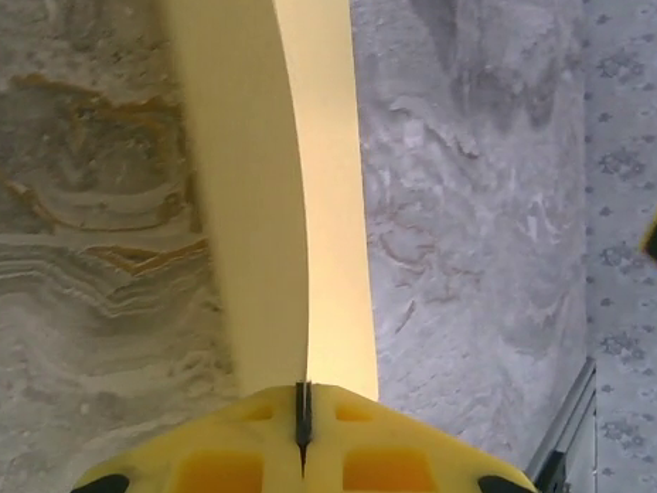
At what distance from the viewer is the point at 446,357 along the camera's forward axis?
330 mm

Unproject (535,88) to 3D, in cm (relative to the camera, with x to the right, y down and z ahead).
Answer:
(17.4, -13.3, 47.0)

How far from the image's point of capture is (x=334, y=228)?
22.6cm

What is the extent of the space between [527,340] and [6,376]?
0.431 m

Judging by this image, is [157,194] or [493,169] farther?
[493,169]

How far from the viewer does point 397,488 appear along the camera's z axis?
7.3 cm

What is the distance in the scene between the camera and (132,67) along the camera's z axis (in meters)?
0.141

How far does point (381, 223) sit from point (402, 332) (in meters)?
0.060

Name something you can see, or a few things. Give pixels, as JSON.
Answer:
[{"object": "sheet", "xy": [259, 153]}]

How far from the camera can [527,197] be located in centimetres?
45.8

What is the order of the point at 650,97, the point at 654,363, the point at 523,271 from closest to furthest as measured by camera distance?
the point at 523,271 → the point at 650,97 → the point at 654,363

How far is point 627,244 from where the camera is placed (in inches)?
26.97

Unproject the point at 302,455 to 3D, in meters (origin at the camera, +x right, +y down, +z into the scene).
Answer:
(-0.003, 0.025, 0.068)

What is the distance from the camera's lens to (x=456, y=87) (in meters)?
0.326

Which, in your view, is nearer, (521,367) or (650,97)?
(521,367)

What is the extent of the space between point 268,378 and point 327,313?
1.91 inches

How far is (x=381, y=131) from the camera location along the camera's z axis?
0.254 metres

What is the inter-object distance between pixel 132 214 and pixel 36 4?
0.181 ft
